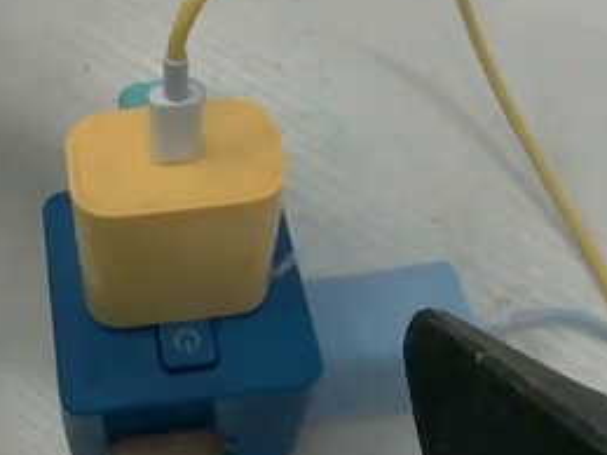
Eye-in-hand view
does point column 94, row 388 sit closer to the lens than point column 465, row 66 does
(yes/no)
yes
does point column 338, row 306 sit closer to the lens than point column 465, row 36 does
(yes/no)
yes
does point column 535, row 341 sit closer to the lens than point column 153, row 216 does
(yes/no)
no
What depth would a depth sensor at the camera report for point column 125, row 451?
0.203 m
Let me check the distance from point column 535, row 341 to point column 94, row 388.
0.131 m
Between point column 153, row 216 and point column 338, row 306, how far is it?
0.073 m
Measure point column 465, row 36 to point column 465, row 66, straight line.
0.010 m
